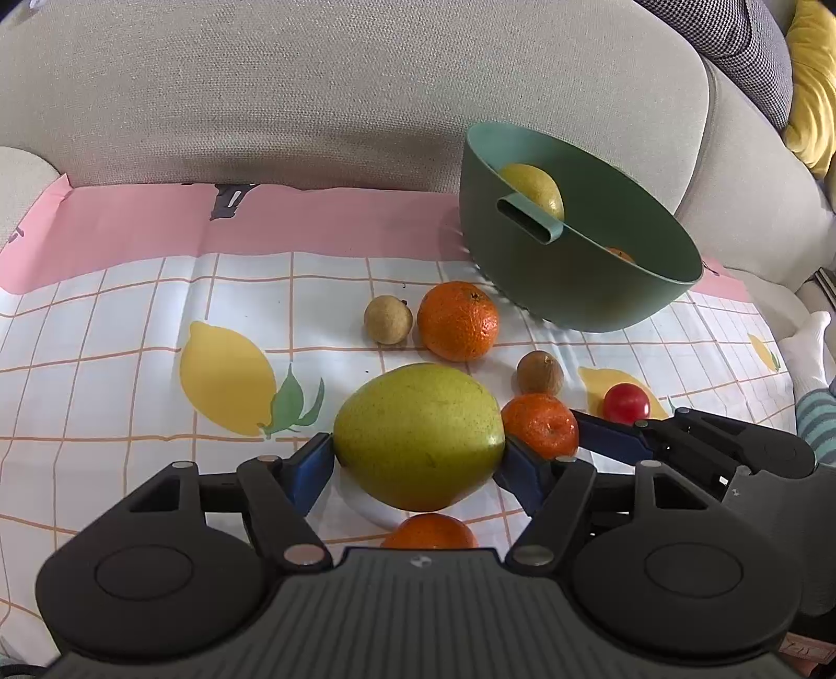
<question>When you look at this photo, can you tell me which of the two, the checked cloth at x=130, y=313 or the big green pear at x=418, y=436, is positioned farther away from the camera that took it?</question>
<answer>the checked cloth</answer>
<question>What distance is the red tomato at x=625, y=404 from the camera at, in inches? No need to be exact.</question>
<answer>8 in</answer>
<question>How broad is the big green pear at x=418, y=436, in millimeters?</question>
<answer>56 mm</answer>
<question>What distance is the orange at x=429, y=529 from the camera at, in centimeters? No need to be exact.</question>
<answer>13 cm</answer>
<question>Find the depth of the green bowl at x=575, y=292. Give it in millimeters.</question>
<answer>198 mm</answer>
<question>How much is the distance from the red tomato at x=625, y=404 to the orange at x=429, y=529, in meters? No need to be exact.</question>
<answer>0.15 m</answer>
